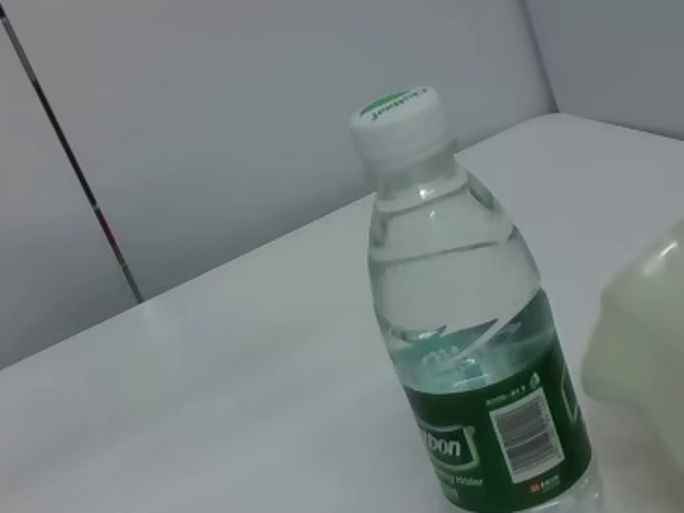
Prompt: For this image, determine the depth of the spot at pixel column 382, row 230. Use centimetres. Reply in plain English.
Response: Close to 37.9 cm.

Prompt: For this image, determine the depth of the spot at pixel column 427, row 493. Use centimetres. Reply in plain English.
Response: Close to 47.8 cm.

Prompt: For this image, determine the depth of the spot at pixel column 577, row 321. Use centimetres. Reply in plain English.
Response: Close to 56.8 cm.

Prompt: For this image, determine the depth of the spot at pixel column 19, row 358. Use centimetres. Reply in plain English.
Response: Close to 81.5 cm.

Prompt: For this image, determine the depth of the spot at pixel column 210, row 471. Use centimetres. Reply in plain English.
Response: Close to 56.0 cm.

